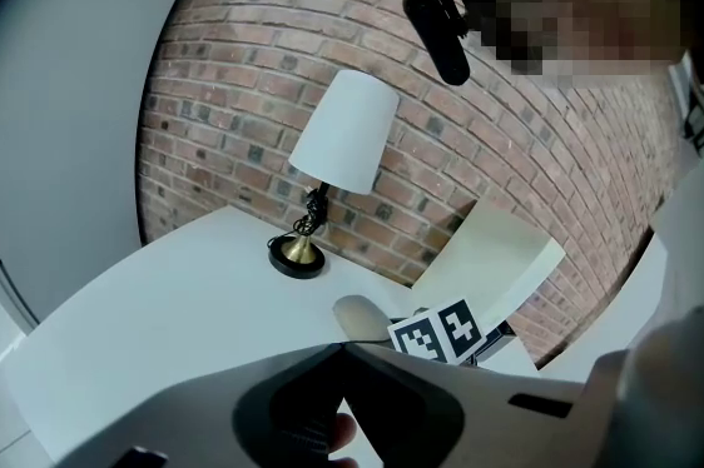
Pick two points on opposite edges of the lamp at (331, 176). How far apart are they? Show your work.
Actual span: about 13.4 cm
Edges: (290, 156), (364, 193)
Span in pixels = sqrt((364 - 290)^2 + (193 - 156)^2) = 83 px
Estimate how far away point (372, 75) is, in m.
0.323
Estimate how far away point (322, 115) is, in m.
0.249
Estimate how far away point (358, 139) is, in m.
0.261
